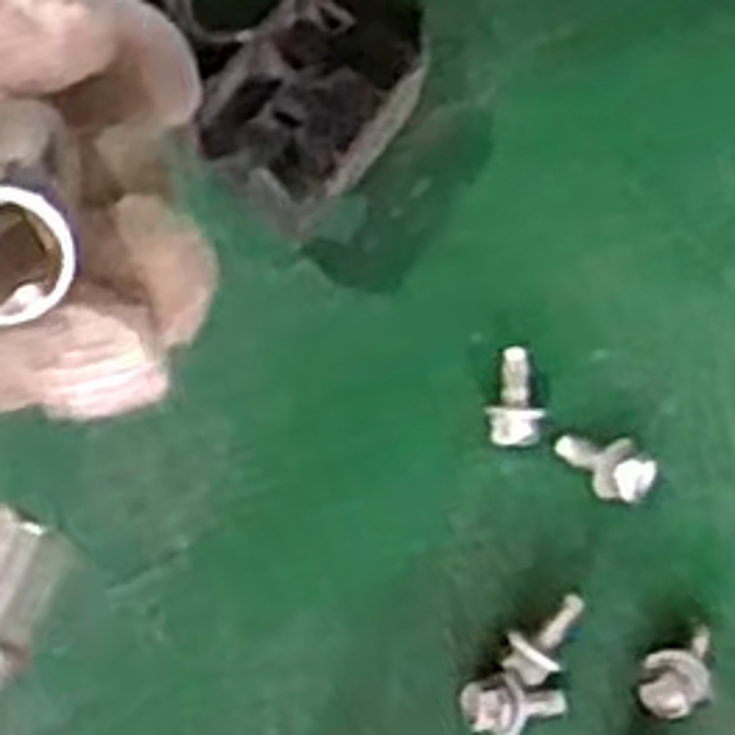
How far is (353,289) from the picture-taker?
52.5 cm

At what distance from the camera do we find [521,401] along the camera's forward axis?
0.498 m

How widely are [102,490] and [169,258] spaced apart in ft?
0.817

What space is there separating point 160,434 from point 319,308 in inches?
2.41

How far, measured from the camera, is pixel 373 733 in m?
0.471

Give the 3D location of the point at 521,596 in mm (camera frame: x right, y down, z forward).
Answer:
(43, 64, 485)

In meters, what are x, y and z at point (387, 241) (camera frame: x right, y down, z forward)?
(0.006, -0.038, 0.530)

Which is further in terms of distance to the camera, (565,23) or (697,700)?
(565,23)

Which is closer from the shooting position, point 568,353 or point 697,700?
point 697,700

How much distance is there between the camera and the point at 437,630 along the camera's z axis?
482 mm

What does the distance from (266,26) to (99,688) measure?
21.0cm

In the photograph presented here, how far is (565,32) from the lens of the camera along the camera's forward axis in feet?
1.843

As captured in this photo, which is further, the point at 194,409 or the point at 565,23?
the point at 565,23

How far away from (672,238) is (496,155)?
60 millimetres

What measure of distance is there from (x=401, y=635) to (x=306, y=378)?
3.26 inches

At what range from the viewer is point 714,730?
47.1 cm

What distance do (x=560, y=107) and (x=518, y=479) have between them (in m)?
0.125

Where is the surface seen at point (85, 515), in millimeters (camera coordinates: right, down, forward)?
(-81, 42, 491)

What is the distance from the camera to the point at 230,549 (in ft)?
1.612

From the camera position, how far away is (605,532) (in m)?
0.492

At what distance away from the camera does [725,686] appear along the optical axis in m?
0.475
